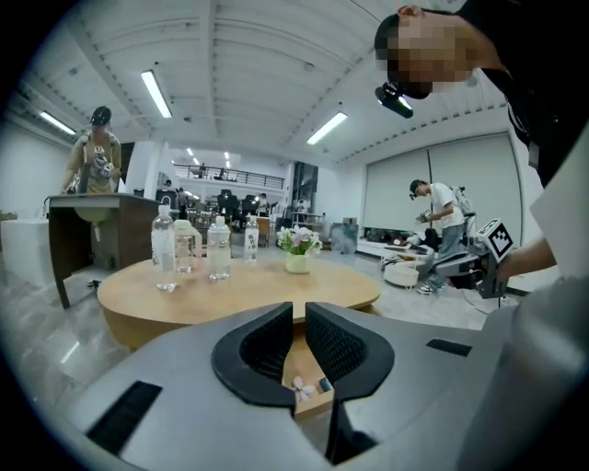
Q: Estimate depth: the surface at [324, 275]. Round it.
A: It's roughly 56 centimetres from the lens.
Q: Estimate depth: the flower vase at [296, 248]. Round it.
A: It's roughly 57 centimetres from the lens.
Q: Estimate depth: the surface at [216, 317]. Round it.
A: It's roughly 23 centimetres from the lens.
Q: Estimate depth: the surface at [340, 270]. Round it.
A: It's roughly 63 centimetres from the lens.
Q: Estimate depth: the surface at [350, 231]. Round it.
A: It's roughly 352 centimetres from the lens.
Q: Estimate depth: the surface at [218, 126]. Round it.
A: It's roughly 258 centimetres from the lens.
